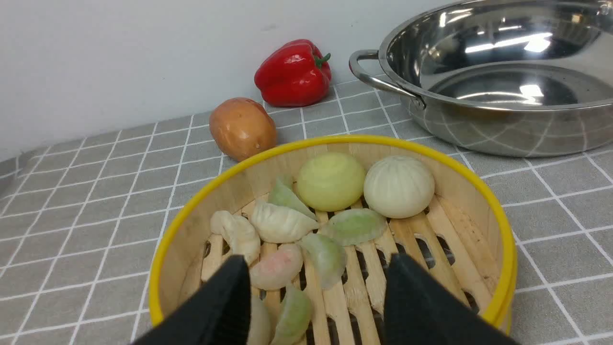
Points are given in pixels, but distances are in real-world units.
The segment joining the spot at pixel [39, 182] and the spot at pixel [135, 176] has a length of 118 mm.
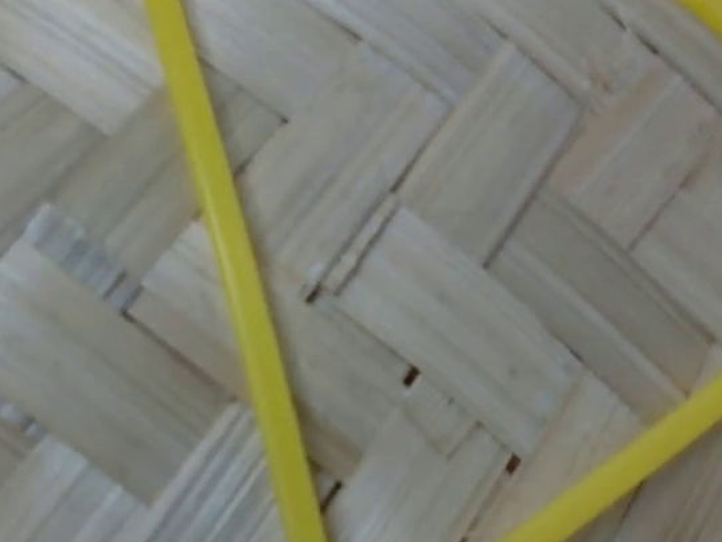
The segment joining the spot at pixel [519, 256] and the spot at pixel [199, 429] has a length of 38 mm.
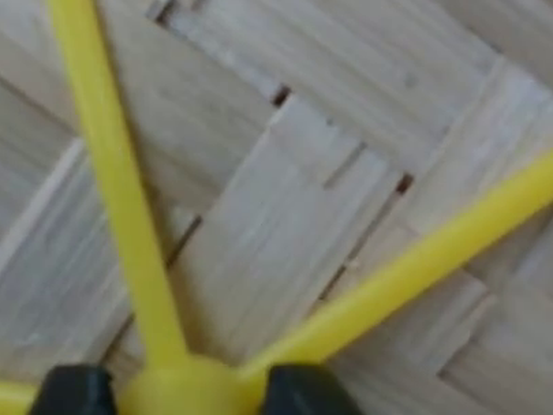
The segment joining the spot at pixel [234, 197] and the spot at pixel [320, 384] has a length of 21 mm.
